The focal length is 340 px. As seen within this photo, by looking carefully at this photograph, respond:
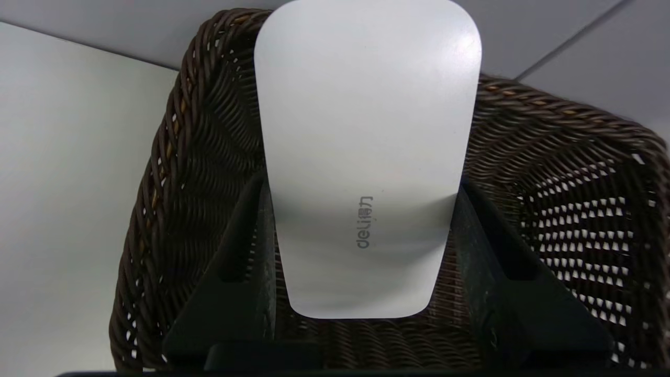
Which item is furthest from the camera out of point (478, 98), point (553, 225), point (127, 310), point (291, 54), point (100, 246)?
point (553, 225)

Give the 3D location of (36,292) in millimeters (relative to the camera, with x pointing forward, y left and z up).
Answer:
(230, 205, -70)

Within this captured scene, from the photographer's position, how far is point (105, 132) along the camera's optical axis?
0.26 meters

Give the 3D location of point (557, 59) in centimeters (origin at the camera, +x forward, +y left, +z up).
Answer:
(18.3, -12.2, 7.2)

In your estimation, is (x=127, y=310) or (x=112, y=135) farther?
(x=112, y=135)

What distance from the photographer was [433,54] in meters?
0.10

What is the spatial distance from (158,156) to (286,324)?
0.436 feet

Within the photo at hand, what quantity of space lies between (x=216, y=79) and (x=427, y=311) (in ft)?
0.73

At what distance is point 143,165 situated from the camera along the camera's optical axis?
0.26 metres

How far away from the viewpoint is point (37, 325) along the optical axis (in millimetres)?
227

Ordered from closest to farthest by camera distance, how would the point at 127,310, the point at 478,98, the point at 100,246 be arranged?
the point at 127,310, the point at 478,98, the point at 100,246

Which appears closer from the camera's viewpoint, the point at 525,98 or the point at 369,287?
the point at 369,287

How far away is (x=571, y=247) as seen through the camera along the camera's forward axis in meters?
0.25

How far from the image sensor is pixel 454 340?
9.92 inches

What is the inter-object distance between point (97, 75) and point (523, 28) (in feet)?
1.00

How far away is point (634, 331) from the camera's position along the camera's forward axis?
0.20 m

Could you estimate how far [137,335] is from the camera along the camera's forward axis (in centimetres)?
14.6

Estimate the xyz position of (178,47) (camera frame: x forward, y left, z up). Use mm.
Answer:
(252, 117, 108)

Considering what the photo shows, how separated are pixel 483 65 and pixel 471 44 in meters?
0.12

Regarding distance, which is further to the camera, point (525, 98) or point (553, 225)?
point (553, 225)

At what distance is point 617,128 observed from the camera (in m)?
0.21

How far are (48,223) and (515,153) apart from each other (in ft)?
1.13

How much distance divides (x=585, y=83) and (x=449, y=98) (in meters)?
0.15
